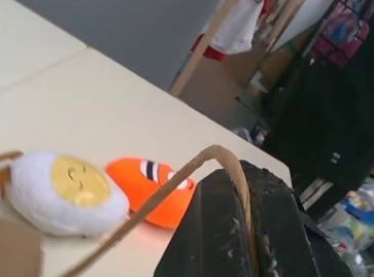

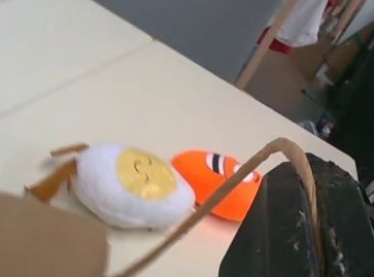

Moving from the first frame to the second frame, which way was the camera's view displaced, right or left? Left
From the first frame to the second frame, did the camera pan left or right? Left
